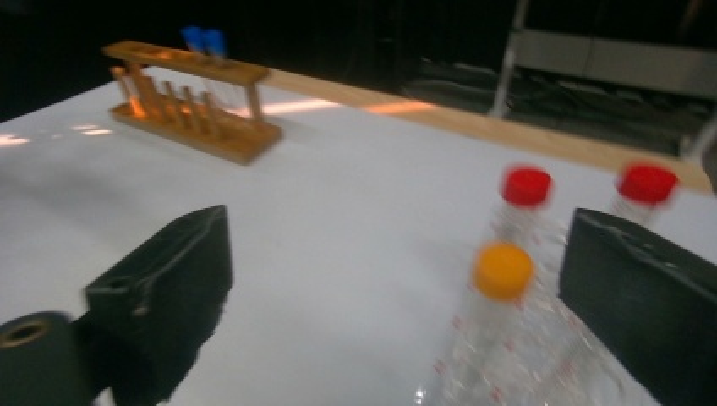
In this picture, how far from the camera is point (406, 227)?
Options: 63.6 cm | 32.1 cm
32.1 cm

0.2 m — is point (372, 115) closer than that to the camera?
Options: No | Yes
No

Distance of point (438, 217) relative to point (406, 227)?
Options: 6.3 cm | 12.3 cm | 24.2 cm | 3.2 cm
3.2 cm

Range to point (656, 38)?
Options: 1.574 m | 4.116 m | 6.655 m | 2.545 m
1.574 m

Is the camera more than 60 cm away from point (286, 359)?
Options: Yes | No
No

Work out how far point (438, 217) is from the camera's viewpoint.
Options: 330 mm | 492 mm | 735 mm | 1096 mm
330 mm

